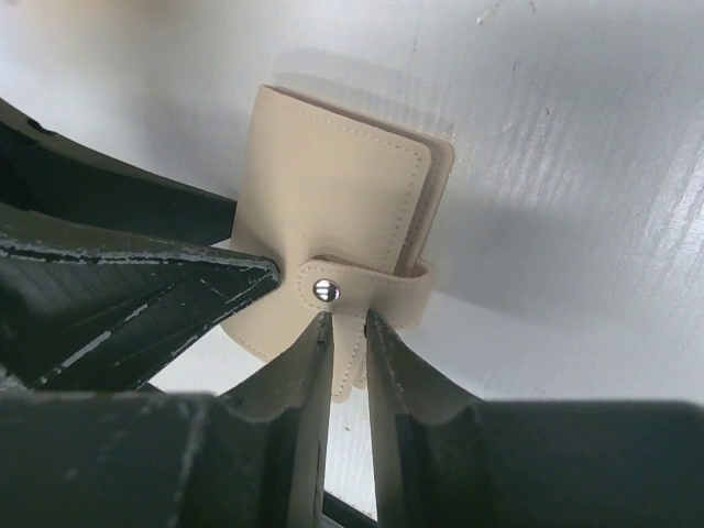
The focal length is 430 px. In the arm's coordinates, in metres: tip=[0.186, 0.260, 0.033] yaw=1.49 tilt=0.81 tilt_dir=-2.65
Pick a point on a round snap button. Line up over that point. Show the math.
Round snap button: at (327, 288)
Where the gripper would land: (356, 316)
Offset right in the picture ~ -0.010 m
Offset up in the picture ~ 0.010 m
Picture right, in the arm's axes = (cos(yaw), sin(yaw)) = (cos(1.49), sin(1.49)) = (0.081, 0.997)
Picture up, in the arm's axes = (-sin(yaw), cos(yaw)) = (-0.997, 0.081)
Move = offset right * picture right + offset up * picture up = -0.010 * (0.081, 0.997) + 0.010 * (-0.997, 0.081) = (-0.011, -0.009) m
New position = tip + move = (0.186, 0.260) + (-0.011, -0.009) = (0.175, 0.251) m
Distance to move = sqrt((-0.011)**2 + (-0.009)**2) = 0.014 m
Lined up to begin with (within 0.02 m)? 0.014 < 0.02, so yes
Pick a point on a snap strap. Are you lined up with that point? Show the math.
Snap strap: at (354, 354)
Where the gripper would land: (356, 316)
Offset right in the picture ~ -0.003 m
Offset up in the picture ~ -0.016 m
Picture right, in the arm's axes = (cos(yaw), sin(yaw)) = (cos(1.49), sin(1.49)) = (0.081, 0.997)
Picture up, in the arm's axes = (-sin(yaw), cos(yaw)) = (-0.997, 0.081)
Move = offset right * picture right + offset up * picture up = -0.003 * (0.081, 0.997) + (-0.016) * (-0.997, 0.081) = (0.016, -0.004) m
New position = tip + move = (0.186, 0.260) + (0.016, -0.004) = (0.202, 0.256) m
Distance to move = sqrt(0.016**2 + (-0.004)**2) = 0.016 m
Lined up (within 0.02 m)? 0.016 < 0.02, so yes
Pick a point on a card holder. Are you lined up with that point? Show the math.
Card holder: at (331, 177)
Where the gripper would land: (356, 316)
Offset right in the picture ~ -0.010 m
Offset up in the picture ~ 0.048 m
Picture right, in the arm's axes = (cos(yaw), sin(yaw)) = (cos(1.49), sin(1.49)) = (0.081, 0.997)
Picture up, in the arm's axes = (-sin(yaw), cos(yaw)) = (-0.997, 0.081)
Move = offset right * picture right + offset up * picture up = -0.010 * (0.081, 0.997) + 0.048 * (-0.997, 0.081) = (-0.049, -0.006) m
New position = tip + move = (0.186, 0.260) + (-0.049, -0.006) = (0.137, 0.254) m
Distance to move = sqrt((-0.049)**2 + (-0.006)**2) = 0.049 m
Lined up (within 0.02 m)? 0.049 >= 0.02, so no
